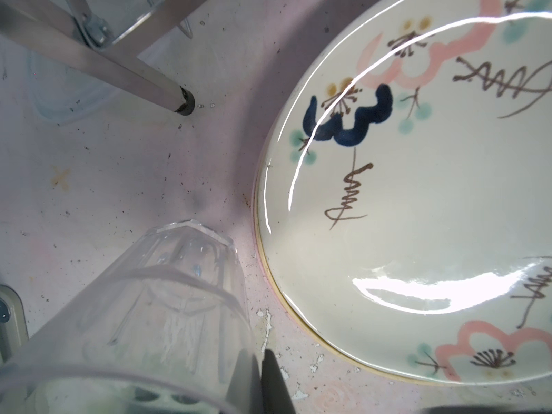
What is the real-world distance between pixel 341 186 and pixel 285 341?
0.132 meters

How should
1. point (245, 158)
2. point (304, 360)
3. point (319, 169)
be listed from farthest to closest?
point (304, 360) > point (245, 158) > point (319, 169)

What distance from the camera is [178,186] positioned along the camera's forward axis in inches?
7.16

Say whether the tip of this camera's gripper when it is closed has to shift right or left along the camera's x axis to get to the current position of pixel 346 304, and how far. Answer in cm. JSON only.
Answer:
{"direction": "right", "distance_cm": 5.7}

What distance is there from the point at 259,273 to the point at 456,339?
13.2 centimetres

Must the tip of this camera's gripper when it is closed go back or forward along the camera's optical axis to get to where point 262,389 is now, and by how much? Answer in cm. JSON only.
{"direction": "back", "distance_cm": 2.0}

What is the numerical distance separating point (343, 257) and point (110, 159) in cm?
19.6

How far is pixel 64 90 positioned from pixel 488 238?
308mm

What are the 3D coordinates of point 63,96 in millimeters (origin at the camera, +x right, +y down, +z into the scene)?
(-173, -84, 180)

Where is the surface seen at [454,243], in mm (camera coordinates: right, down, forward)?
(102, 20, 143)

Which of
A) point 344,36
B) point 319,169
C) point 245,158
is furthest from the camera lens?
point 245,158

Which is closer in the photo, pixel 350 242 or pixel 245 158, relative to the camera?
pixel 350 242

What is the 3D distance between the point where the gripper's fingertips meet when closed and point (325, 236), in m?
0.086

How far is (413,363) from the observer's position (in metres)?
0.150

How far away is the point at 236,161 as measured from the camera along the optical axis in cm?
17.5

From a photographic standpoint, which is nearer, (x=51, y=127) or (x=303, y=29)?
(x=303, y=29)

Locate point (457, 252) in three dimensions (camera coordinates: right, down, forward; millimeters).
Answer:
(104, 25, 143)

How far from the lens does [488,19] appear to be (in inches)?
4.60

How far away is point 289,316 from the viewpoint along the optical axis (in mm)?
190

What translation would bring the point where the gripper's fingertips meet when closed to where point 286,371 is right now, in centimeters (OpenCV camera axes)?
(1.9, 7.8, 11.0)

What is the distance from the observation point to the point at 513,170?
131mm

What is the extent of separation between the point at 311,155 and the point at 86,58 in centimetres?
11.2

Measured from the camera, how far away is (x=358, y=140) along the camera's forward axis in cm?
13.9

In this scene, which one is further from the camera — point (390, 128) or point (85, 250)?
point (85, 250)

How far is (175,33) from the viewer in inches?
6.51

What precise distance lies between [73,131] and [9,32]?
0.478ft

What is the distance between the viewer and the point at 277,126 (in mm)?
133
